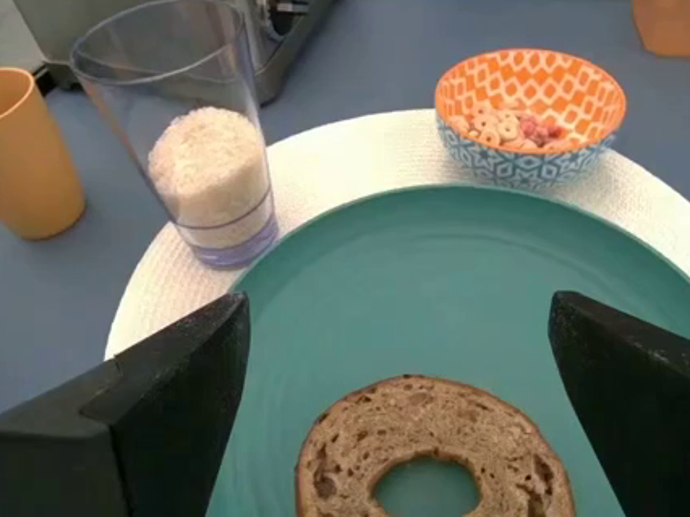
Input: The gripper must shift which way to line up with the bagel, left or right?
Output: right
Input: How far ahead of your fingertips is the bagel, counting only the way the gripper faces? Use meters. Roughly is fine.
Output: approx. 0.08 m
Input: Teleop question: on the wrist feed, do I drive up or down to aim at the bagel?
Output: down
